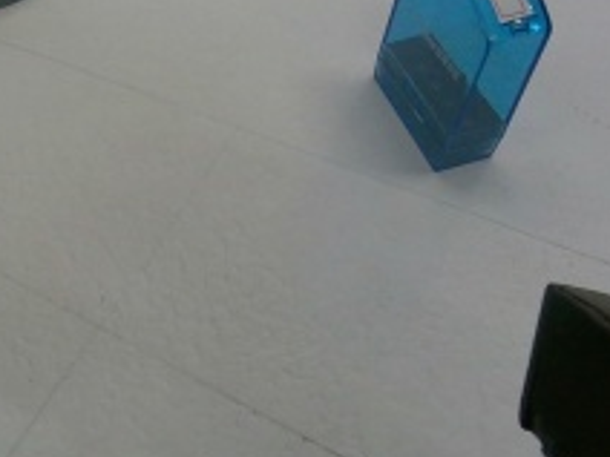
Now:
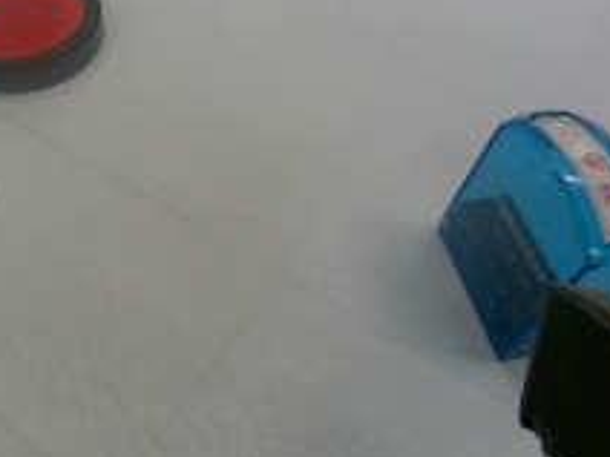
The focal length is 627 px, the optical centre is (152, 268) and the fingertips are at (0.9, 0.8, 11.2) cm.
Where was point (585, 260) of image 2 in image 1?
[486, 46]
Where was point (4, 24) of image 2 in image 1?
out of view
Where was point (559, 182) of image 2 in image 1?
out of view
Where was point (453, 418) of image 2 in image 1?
[399, 220]
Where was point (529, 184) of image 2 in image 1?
out of view
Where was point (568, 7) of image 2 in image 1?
out of view
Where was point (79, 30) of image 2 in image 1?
out of view
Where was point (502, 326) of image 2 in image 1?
[433, 139]
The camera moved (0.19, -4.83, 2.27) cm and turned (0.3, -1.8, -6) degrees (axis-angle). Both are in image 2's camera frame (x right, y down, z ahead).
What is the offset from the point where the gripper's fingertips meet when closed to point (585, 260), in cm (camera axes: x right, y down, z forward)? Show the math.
Match in image 1: (486, 46)
Lens distortion: small
With the camera's turn undone = (486, 46) rotated by (-0.3, 1.8, 6) degrees = (533, 83)
Shift in y = 83 - 260 = -177 px
Pixels from centre = 83 - 268 = -185 px
Depth = (focal length * move down - pixels from centre * move ahead) / shift = (627 * (-4.83) - (-185) * 2.27) / (-177) = (-3028.41 - (-419.95)) / (-177) = -2608.46 / (-177) = 14.7 cm
Right of the camera = (x - centre x) * depth / focal length = (585 - 152) * 14.7 / 627 = 10.2 cm
Down from the camera = (y - centre y) * depth / focal length = (260 - 268) * 14.7 / 627 = -0.2 cm
From the fingertips = (right, down, depth) - fingertips = (10.2, -0.2, 14.7) - (0.9, 0.8, 11.2) = (9.3, -1.0, 3.5) cm
Between the fingers? no
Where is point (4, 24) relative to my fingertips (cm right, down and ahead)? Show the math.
Match in image 1: out of view, so can't triangulate
Estimated depth: about 26.6 cm
Right of the camera = (x - centre x) * depth / focal length = (4 - 152) * 26.6 / 627 = -6.3 cm
Down from the camera = (y - centre y) * depth / focal length = (24 - 268) * 26.6 / 627 = -10.4 cm
From the fingertips = (right, down, depth) - fingertips = (-6.3, -10.4, 26.6) - (0.9, 0.8, 11.2) = (-7.2, -11.2, 15.4) cm
Between the fingers? no
